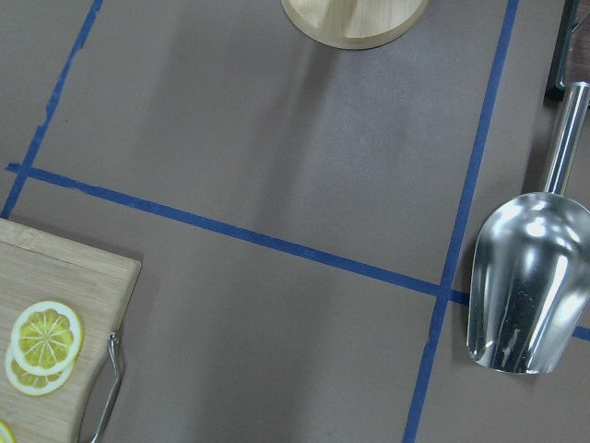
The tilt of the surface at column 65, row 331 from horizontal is 5°.
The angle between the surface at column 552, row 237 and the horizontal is 13°.
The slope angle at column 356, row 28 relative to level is 3°.
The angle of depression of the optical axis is 80°.
